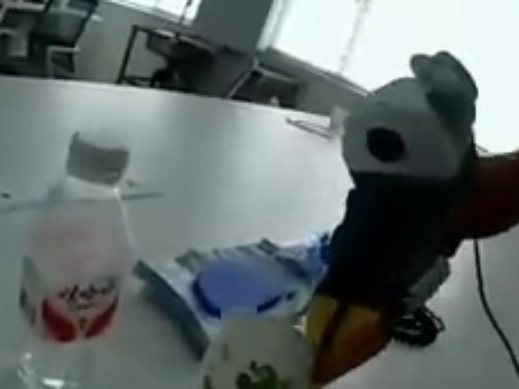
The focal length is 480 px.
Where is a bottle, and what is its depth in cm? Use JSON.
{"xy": [80, 255], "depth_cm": 24.1}
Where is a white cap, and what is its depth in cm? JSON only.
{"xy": [96, 153], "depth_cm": 22.8}
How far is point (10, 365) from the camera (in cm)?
30.0
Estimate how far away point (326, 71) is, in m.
2.75
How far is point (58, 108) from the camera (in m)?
0.87
